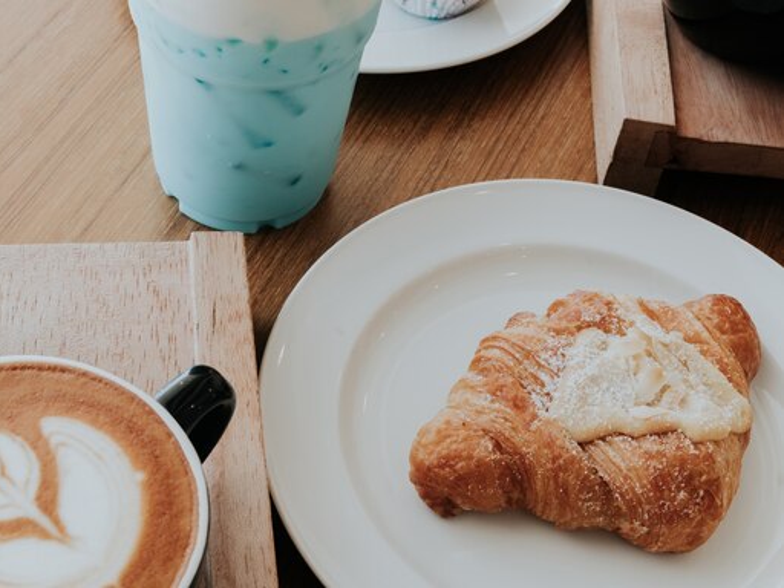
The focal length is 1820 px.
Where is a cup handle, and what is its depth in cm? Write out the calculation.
Pixel: (199, 406)
Opposite edges: (190, 368), (210, 452)
Size in the image = sqrt((210 - 190)^2 + (452 - 368)^2) = 86 px
True size: about 2.6 cm
Depth = focal length * true size / size in the image = 1820 * 2.6 / 86 = 55.0 cm
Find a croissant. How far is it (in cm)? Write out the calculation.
Pixel: (601, 420)
Opposite edges: (411, 457), (748, 389)
Size in the image = sqrt((748 - 411)^2 + (457 - 389)^2) = 344 px
True size: about 11.5 cm
Depth = focal length * true size / size in the image = 1820 * 11.5 / 344 = 60.8 cm
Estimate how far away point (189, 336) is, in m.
0.64
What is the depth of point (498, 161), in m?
0.75
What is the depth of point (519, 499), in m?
0.61
